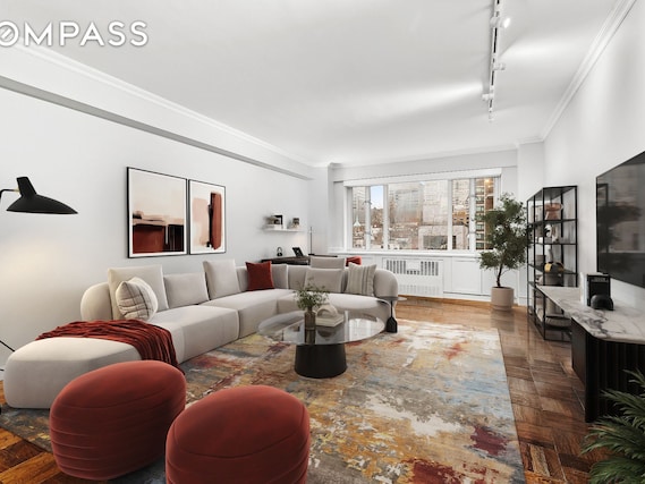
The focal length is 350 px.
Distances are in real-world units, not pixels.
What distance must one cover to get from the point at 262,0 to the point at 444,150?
5131 millimetres

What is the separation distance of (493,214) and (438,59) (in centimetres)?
306

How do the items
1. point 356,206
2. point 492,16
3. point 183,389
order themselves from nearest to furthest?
point 183,389, point 492,16, point 356,206

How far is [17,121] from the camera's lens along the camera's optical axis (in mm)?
2970

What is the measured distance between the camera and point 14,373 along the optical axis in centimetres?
236

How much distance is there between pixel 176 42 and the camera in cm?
288

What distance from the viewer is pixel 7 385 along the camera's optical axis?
2.38m

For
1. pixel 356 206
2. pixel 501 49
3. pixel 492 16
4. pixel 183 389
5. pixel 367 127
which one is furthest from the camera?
pixel 356 206

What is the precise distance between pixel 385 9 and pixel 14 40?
2.94 m

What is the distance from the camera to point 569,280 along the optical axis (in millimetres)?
4223

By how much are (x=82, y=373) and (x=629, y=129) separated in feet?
13.9

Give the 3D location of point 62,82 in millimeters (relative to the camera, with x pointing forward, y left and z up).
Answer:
(3100, 2362, 1452)

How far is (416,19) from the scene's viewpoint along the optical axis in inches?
106

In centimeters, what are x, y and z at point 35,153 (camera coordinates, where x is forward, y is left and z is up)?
(309, 261, 80)

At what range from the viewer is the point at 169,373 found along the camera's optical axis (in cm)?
203

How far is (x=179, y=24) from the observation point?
2645 mm

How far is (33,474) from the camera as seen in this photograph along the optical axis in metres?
1.75

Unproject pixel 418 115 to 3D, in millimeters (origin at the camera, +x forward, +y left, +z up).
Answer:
(4758, -1273, 1690)

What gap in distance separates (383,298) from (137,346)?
3019mm

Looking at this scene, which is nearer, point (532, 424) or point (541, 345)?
point (532, 424)

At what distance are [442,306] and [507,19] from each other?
4.62 m

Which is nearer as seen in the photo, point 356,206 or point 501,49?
point 501,49

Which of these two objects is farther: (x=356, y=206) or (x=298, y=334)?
(x=356, y=206)
